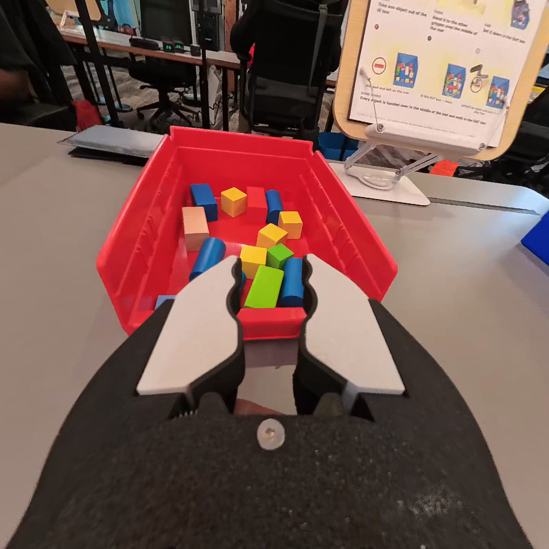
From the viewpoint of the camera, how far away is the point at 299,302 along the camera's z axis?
0.799 feet

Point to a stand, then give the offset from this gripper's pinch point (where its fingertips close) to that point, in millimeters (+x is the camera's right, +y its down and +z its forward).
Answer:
(423, 141), offset (250, -213, 242)

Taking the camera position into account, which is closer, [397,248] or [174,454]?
[174,454]

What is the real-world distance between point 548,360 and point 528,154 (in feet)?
10.071

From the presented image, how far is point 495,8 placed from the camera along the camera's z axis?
1.176ft

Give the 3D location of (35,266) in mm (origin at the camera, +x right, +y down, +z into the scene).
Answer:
(-264, -9, 255)

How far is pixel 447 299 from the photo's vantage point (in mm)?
317

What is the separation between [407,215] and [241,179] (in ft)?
1.117

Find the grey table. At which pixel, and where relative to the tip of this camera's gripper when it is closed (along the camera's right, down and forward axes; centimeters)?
(59, 237), offset (-26.8, -3.7, 14.6)

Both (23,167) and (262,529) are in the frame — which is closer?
(262,529)

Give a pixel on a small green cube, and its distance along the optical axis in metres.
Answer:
(279, 255), 0.279 metres

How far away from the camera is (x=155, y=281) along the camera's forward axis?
22.1 cm

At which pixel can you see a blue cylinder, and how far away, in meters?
[292, 282], 0.250 meters

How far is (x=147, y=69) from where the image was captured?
1964 millimetres

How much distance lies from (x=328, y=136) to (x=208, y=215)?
2196 millimetres

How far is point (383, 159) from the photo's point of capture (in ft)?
9.336

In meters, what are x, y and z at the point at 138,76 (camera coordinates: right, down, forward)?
(-1.258, -1.830, 2.126)

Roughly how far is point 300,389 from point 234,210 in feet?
0.880

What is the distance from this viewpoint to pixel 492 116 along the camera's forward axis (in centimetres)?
40.3

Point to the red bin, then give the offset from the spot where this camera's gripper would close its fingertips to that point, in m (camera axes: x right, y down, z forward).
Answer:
[350,220], offset (0.081, -0.048, 0.100)

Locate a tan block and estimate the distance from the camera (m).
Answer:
[195,226], 0.291 m

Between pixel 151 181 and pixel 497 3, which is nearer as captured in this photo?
pixel 151 181

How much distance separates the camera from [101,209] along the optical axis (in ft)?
1.112
